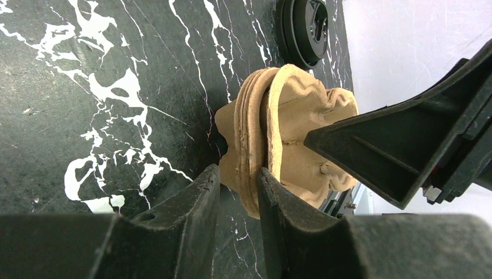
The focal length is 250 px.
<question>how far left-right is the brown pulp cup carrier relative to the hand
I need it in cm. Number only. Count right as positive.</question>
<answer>+3.6</answer>
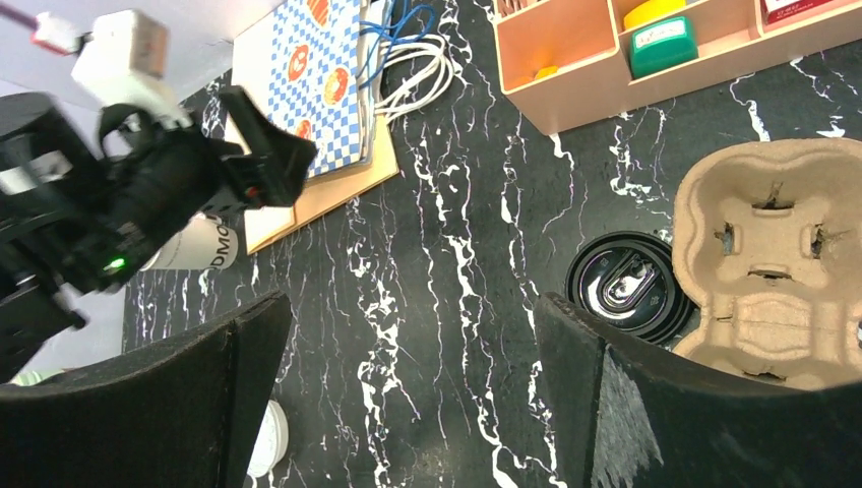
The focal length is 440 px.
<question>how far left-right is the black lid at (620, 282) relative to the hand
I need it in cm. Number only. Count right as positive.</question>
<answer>+14.8</answer>
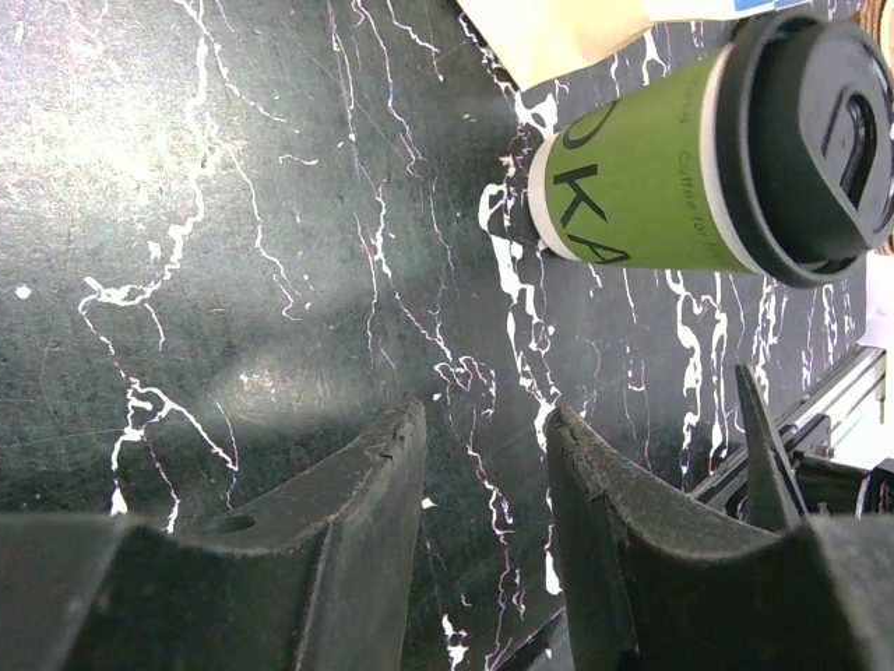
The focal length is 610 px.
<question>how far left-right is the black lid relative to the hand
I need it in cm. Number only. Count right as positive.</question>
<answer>+9.2</answer>
